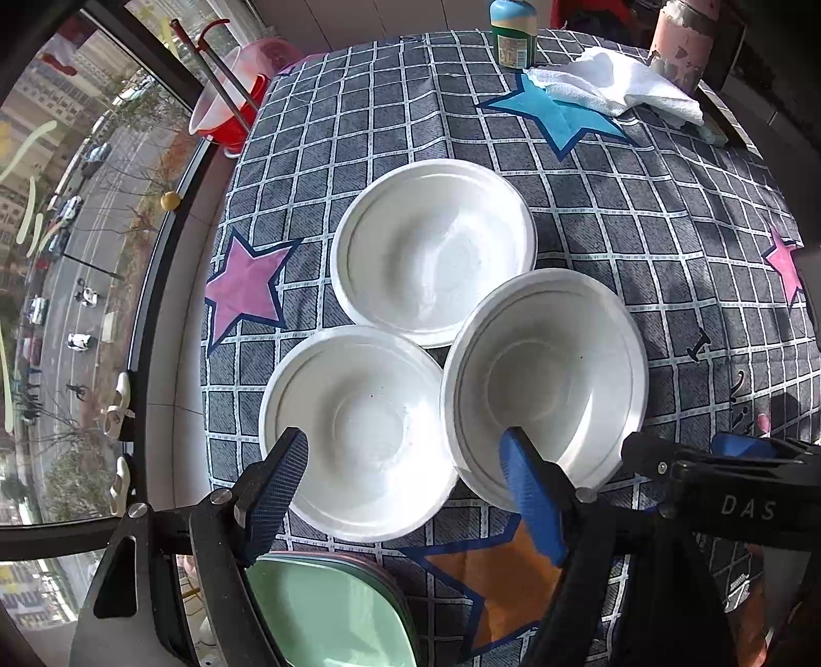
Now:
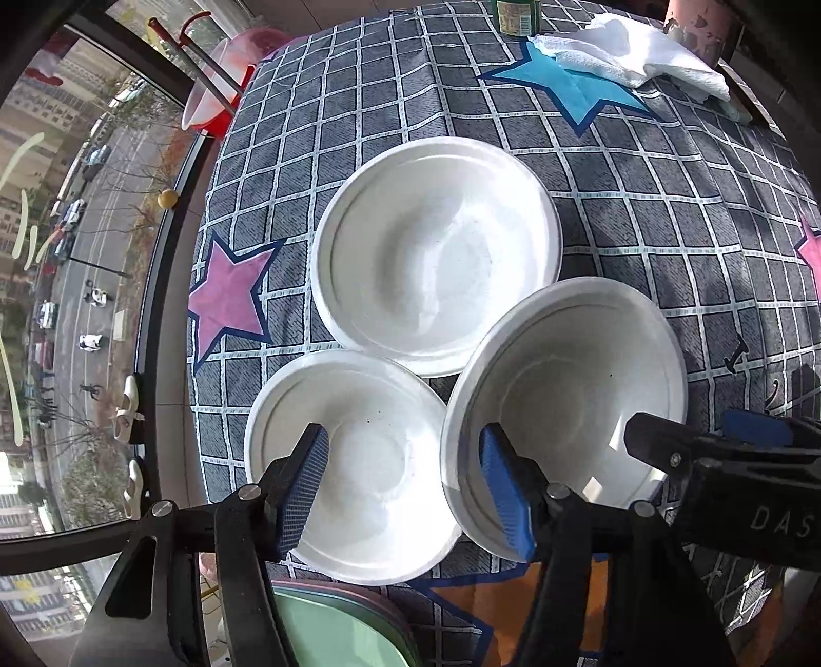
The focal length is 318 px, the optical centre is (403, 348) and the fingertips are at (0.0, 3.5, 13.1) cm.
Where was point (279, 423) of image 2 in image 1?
[290, 399]
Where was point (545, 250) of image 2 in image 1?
[524, 251]
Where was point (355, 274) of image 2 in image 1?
[368, 268]
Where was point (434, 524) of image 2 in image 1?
[429, 482]
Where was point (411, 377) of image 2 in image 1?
[414, 347]
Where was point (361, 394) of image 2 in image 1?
[366, 372]
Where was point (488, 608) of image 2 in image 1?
[479, 577]
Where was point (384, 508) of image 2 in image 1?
[383, 474]
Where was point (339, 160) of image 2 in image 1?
[353, 174]
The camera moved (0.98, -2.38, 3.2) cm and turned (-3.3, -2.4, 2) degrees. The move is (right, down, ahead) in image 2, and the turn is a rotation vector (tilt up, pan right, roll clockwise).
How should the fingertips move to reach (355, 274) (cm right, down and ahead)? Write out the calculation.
In image 1: (368, 268)
Lens distortion: small
With the camera's turn undone = (368, 268) rotated by (3.3, 2.4, -2) degrees = (378, 250)
Parallax in y = 250 − 274 = -24 px
Pixels from centre = 250 − 348 = -98 px
Depth = (focal length × move down − pixels from centre × move ahead) / parallax = (318 × (-2.38) − (-98) × 3.2) / (-24) = (-756.84 − (-313.6)) / (-24) = -443.24 / (-24) = 18.5 cm
Right of the camera = (x − centre x) × depth / focal length = (355 − 403) × 18.5 / 318 = -2.8 cm
Down from the camera = (y − centre y) × depth / focal length = (274 − 348) × 18.5 / 318 = -4.3 cm
Offset = (right, down, depth) − fingertips = (-2.8, -4.3, 18.5) − (0.0, 3.5, 13.1) = (-2.8, -7.8, 5.4) cm
Between the fingers? no
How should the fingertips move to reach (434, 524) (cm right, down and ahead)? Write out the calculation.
In image 1: (429, 482)
Lens distortion: too large to triangulate
Depth ≈ 14.5 cm
Right of the camera ≈ 1.6 cm
Down from the camera ≈ 9.0 cm
Offset = (right, down, depth) − fingertips = (1.6, 9.0, 14.5) − (0.0, 3.5, 13.1) = (1.6, 5.5, 1.4) cm
Between the fingers? no
